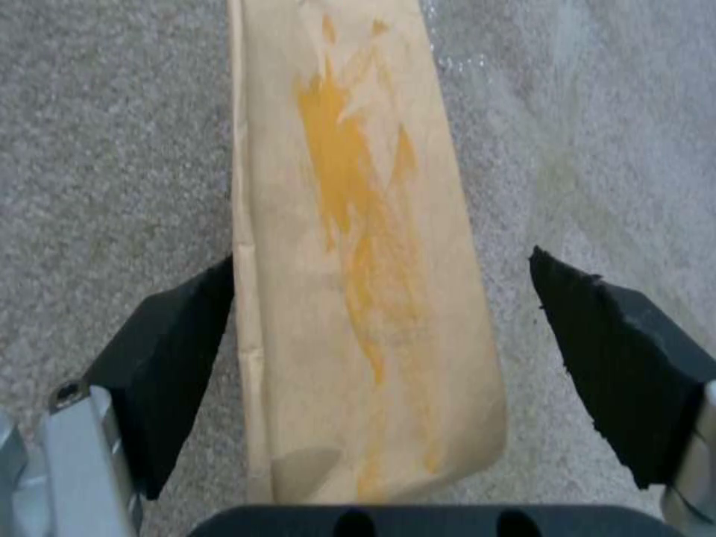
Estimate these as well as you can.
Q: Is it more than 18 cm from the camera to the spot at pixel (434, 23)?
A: yes
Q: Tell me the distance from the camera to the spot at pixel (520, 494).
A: approximately 22.5 cm
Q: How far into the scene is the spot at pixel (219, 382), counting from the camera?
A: approximately 15.5 cm
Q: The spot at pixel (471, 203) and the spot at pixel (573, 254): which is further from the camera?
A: the spot at pixel (573, 254)
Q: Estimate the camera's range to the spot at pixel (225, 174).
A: approximately 17.3 cm
